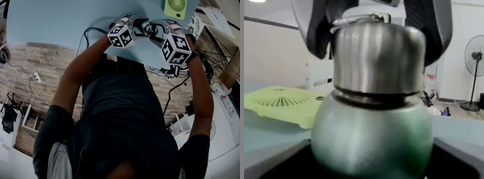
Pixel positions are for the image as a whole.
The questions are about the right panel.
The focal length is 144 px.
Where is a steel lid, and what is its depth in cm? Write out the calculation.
Pixel: (378, 57)
Opposite edges: (378, 95), (380, 22)
Apparent size = √((380 − 378)² + (95 − 22)²) = 73 px
Physical size ≈ 3.1 cm
Depth = focal length × physical size ÷ apparent size = 144 × 3.1 ÷ 73 = 6.1 cm
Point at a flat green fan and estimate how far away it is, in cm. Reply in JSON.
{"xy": [282, 104], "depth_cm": 22.2}
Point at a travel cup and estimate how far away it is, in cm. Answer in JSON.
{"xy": [371, 143], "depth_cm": 5.6}
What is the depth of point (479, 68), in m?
2.491
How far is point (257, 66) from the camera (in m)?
0.537
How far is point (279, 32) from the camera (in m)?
0.631
